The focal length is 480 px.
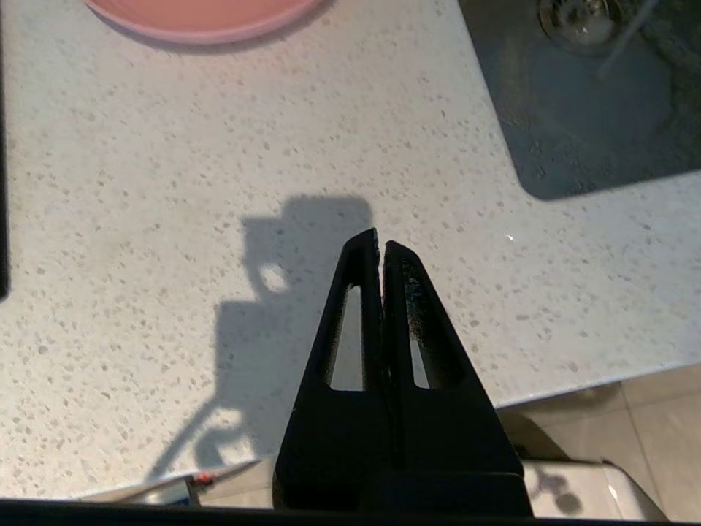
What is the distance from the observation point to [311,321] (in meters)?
0.25

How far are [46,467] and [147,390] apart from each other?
2.36 inches

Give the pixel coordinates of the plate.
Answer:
(205, 18)

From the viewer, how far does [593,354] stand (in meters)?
0.26

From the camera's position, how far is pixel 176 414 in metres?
0.24

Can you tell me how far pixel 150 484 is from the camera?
9.02 inches

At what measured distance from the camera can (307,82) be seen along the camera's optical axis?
295 mm

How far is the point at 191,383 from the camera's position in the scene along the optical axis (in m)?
0.24

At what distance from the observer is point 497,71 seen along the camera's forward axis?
0.30m

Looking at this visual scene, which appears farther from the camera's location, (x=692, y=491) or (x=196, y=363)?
(x=692, y=491)

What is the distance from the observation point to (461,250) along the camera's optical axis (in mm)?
272

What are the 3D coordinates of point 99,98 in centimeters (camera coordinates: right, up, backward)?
(-15.4, 10.1, -28.3)

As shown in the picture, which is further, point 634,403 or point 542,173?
point 634,403

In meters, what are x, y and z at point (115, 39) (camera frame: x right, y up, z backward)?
(-0.150, 0.142, -0.294)

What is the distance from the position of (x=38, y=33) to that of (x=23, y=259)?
0.492 feet

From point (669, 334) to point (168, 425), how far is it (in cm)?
27.3

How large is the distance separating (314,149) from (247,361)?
0.424ft
